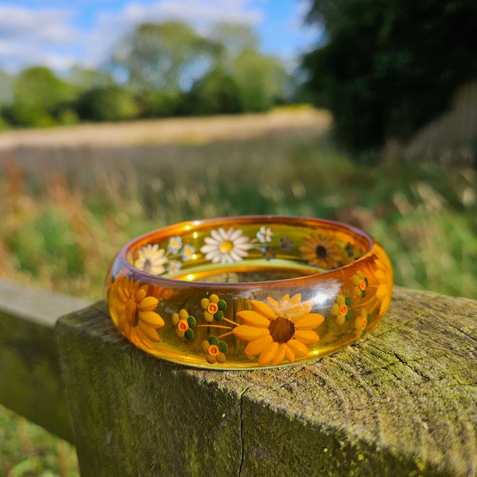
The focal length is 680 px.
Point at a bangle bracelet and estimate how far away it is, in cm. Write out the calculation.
Location: (248, 290)
Opposite edges: (108, 297), (391, 283)
Span in the image = sqrt((391 - 108)^2 + (297 - 283)^2) = 283 px
Physical span ≈ 7.7 cm
Depth = focal length * physical span / span in the image = 680 * 7.7 / 283 = 18.5 cm
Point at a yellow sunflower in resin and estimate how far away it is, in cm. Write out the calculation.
Location: (279, 328)
Opposite edges: (237, 337), (323, 319)
Span in the image = sqrt((323 - 237)^2 + (337 - 319)^2) = 88 px
Physical span ≈ 2.3 cm
Depth = focal length * physical span / span in the image = 680 * 2.3 / 88 = 17.8 cm
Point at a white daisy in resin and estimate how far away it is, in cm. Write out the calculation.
Location: (226, 246)
Opposite edges: (200, 248), (253, 244)
Span in the image = sqrt((253 - 200)^2 + (248 - 244)^2) = 53 px
Physical span ≈ 2.0 cm
Depth = focal length * physical span / span in the image = 680 * 2.0 / 53 = 25.7 cm
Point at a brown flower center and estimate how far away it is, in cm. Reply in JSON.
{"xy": [131, 312], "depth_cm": 18.7}
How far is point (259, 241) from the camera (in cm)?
26.1
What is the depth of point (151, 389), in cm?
18.8
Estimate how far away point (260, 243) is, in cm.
26.1
